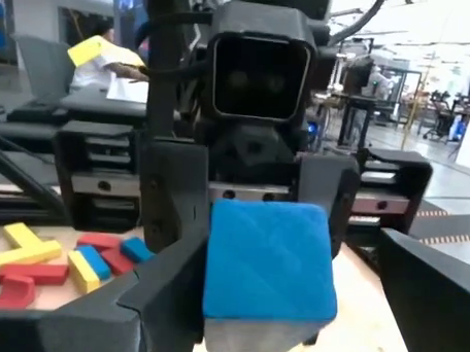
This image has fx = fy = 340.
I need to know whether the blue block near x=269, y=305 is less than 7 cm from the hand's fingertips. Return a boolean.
true
